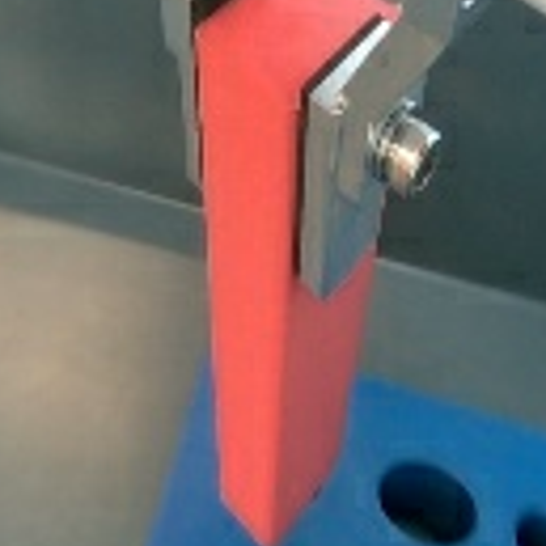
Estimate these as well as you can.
Query: How much distance separates the camera from point (x=239, y=357) in centimeters?
Result: 17.1 centimeters
Query: What's the camera depth reading for point (x=340, y=298) in centimeters?
Result: 16.7 centimeters
Query: From the camera's viewpoint, is point (x=378, y=260) closer in than point (x=133, y=522)? Answer yes or no.
Result: no
Query: How far is point (x=201, y=514) beyond point (x=264, y=256) as seen from the camera in centimeters?
Result: 15.8 centimeters
Query: depth from camera for point (x=82, y=366)
Use centimeters.
Result: 39.7 centimeters
Query: Give me the direct distance from point (x=340, y=298) to point (x=264, y=256). Use centimeters.
Result: 3.2 centimeters
Query: Not the pixel distance, the real one: how far is point (x=82, y=366) from point (x=239, y=357) in centimeters?
Result: 25.2 centimeters
